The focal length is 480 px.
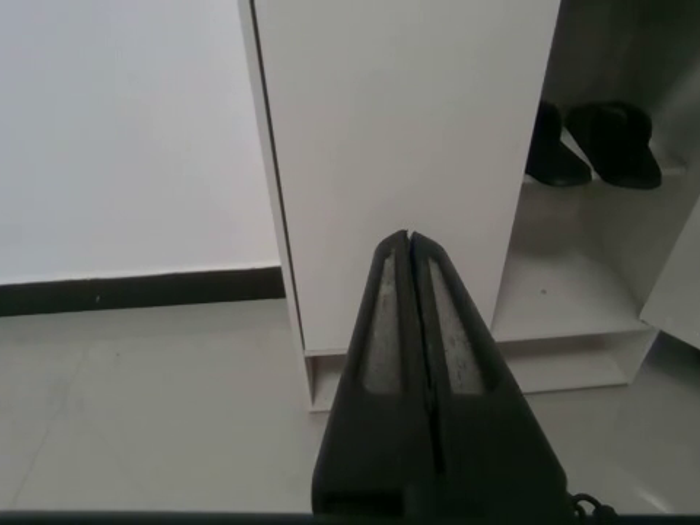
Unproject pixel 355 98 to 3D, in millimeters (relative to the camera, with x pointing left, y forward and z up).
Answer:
(-4, 391, 133)

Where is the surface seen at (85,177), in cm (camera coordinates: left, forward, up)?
(38.3, 70.9, 12.3)

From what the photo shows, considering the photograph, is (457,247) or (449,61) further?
(457,247)

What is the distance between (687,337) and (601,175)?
0.794ft

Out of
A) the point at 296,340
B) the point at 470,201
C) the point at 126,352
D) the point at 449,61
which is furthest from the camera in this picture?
the point at 126,352

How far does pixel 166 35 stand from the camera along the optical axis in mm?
602

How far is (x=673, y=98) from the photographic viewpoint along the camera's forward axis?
55.5cm

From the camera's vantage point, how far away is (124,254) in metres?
0.792

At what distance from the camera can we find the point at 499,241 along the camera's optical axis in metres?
0.493

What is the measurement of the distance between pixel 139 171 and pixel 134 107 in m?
0.095

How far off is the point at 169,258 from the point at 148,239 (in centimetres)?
4.6

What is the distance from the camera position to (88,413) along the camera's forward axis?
70.3 cm

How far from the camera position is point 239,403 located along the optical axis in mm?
704

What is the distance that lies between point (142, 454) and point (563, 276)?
2.098ft

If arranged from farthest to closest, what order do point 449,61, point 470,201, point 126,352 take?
point 126,352, point 470,201, point 449,61

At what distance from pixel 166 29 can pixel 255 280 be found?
0.400m

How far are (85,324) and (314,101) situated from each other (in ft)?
2.149

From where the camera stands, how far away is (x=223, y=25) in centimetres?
59.7

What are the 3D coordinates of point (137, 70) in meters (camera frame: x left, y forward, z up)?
(0.271, 0.625, 0.245)

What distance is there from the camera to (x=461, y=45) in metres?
0.371

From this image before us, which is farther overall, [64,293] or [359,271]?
[64,293]

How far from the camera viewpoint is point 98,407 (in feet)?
2.325

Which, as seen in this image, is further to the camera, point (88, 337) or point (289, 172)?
point (88, 337)
